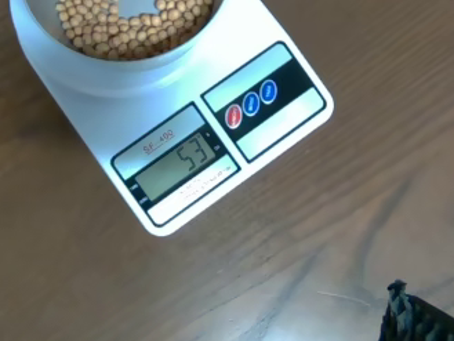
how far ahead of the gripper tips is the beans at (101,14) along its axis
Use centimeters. About 22.0 cm, forward only.
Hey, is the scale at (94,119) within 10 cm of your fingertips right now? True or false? false
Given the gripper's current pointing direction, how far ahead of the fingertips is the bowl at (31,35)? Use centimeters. Roughly 18.6 cm.
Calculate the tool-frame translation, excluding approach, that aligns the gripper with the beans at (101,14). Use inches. The sideways and vertical offset from the gripper's axis to the beans at (101,14) is 2.1 in left and 1.2 in up.
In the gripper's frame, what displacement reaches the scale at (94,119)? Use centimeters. Shift 6.1 cm left, 3.2 cm down and 20.3 cm forward.
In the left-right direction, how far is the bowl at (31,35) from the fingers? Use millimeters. Roughly 89 mm left.
